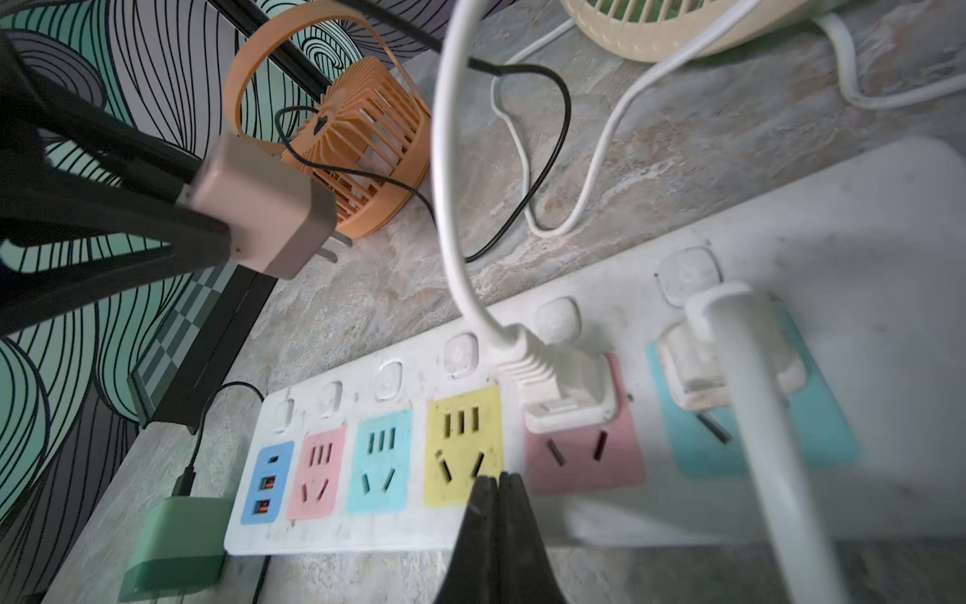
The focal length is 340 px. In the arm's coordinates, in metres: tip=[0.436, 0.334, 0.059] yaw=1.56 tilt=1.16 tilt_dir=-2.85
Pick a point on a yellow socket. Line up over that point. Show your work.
Yellow socket: pixel (462, 444)
Going straight down, the gripper lands at: (520, 497)
Error right in the image ~ -0.023 m
Error up in the image ~ 0.018 m
Image right, in the arm's axes = (cos(yaw), sin(yaw)) = (cos(1.56), sin(1.56)) = (0.011, 1.000)
Image up, in the arm's axes = (-sin(yaw), cos(yaw)) = (-1.000, 0.011)
Move = error right * image right + error up * image up = -0.023 * (0.011, 1.000) + 0.018 * (-1.000, 0.011) = (-0.018, -0.023) m
Goal = tip + move = (0.436, 0.334) + (-0.018, -0.023) = (0.418, 0.311) m
Length of the move = sqrt((-0.018)**2 + (-0.023)**2) = 0.029 m
Lined up before the move (within 0.02 m)? 0.029 >= 0.02, so no
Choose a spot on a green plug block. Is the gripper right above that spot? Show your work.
Green plug block: pixel (171, 543)
Going straight down, the gripper lands at: (520, 497)
Error right in the image ~ -0.242 m
Error up in the image ~ -0.012 m
Image right, in the arm's axes = (cos(yaw), sin(yaw)) = (cos(1.56), sin(1.56)) = (0.011, 1.000)
Image up, in the arm's axes = (-sin(yaw), cos(yaw)) = (-1.000, 0.011)
Move = error right * image right + error up * image up = -0.242 * (0.011, 1.000) + (-0.012) * (-1.000, 0.011) = (0.009, -0.242) m
Goal = tip + move = (0.436, 0.334) + (0.009, -0.242) = (0.445, 0.092) m
Length of the move = sqrt(0.009**2 + (-0.242)**2) = 0.242 m
Lined up (within 0.02 m)? 0.242 >= 0.02, so no
